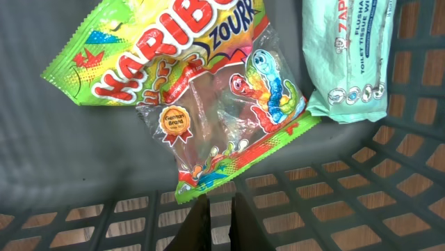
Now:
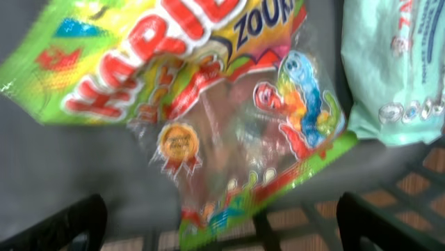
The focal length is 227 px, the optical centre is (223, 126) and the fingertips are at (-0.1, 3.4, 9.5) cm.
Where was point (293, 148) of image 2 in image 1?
[261, 124]
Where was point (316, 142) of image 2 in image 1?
[280, 119]
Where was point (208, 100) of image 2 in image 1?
[195, 87]
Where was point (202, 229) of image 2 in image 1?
[194, 187]
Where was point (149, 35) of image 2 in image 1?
[151, 42]
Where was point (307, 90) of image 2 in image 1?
[271, 79]
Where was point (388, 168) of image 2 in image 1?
[345, 143]
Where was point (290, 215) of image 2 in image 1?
[264, 180]
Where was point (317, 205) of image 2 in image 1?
[287, 172]
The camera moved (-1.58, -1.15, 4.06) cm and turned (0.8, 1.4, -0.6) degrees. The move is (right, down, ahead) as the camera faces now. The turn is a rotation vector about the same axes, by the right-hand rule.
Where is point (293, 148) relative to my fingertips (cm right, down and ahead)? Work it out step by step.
Match in image 1: (261, 124)
Lens distortion: small
Corrected for the turn = (261, 124) rotated by (-0.8, -1.4, 0.6) degrees = (255, 128)
Disparity in x = 255 - 293 = -38 px
Pixels from centre = 255 - 223 = 32 px
Depth = (focal length * move right - pixels from centre * move ahead) / disparity = (227 * (-1.58) - 32 * 4.06) / (-38) = (-358.66 - 129.92) / (-38) = -488.58 / (-38) = 12.9 cm
Right of the camera = (x - centre x) * depth / focal length = (293 - 223) * 12.9 / 227 = 4.0 cm
Down from the camera = (y - centre y) * depth / focal length = (148 - 126) * 12.9 / 227 = 1.3 cm
Offset = (right, down, depth) - fingertips = (4.0, 1.3, 12.9) - (-0.1, 3.4, 9.5) = (4.1, -2.1, 3.4) cm
Would closing now pinch that exact spot? no
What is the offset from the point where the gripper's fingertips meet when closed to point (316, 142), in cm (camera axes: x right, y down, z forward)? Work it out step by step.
Match in image 1: (280, 119)
Lens distortion: small
Corrected for the turn = (280, 119) rotated by (-0.8, -1.4, 0.6) degrees = (274, 123)
Disparity in x = 274 - 316 = -42 px
Pixels from centre = 274 - 223 = 51 px
Depth = (focal length * move right - pixels from centre * move ahead) / disparity = (227 * (-1.58) - 51 * 4.06) / (-42) = (-358.66 - 207.06) / (-42) = -565.72 / (-42) = 13.5 cm
Right of the camera = (x - centre x) * depth / focal length = (316 - 223) * 13.5 / 227 = 5.5 cm
Down from the camera = (y - centre y) * depth / focal length = (142 - 126) * 13.5 / 227 = 1.0 cm
Offset = (right, down, depth) - fingertips = (5.5, 1.0, 13.5) - (-0.1, 3.4, 9.5) = (5.6, -2.4, 4.0) cm
Would closing now pinch that exact spot? no
